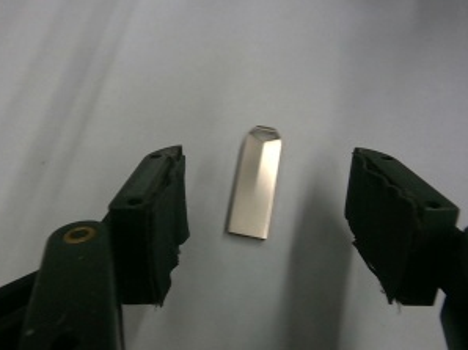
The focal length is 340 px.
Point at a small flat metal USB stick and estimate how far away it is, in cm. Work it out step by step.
Location: (255, 181)
Edges: (246, 235), (264, 125)
Apparent span = sqrt((264 - 246)^2 + (235 - 125)^2) = 111 px
Physical span: about 4.0 cm
Depth = focal length * physical span / apparent span = 340 * 4.0 / 111 = 12.3 cm
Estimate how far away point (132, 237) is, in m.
0.068
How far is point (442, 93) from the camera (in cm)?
13.1
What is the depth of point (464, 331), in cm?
6.2
